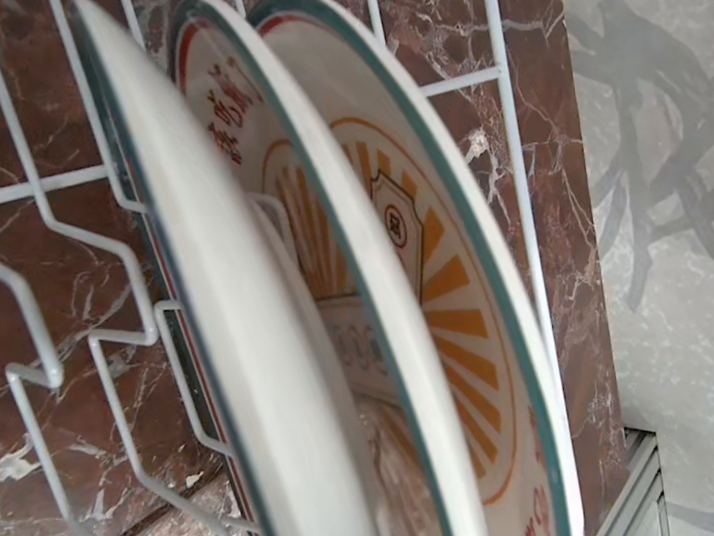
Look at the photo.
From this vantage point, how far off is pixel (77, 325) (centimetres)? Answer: 21.5 cm
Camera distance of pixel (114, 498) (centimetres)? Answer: 22.3 cm
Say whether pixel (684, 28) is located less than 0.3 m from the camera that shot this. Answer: no
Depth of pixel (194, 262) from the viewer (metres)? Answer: 0.068 m
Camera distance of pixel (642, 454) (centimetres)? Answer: 64.2 cm
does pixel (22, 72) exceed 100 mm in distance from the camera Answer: yes
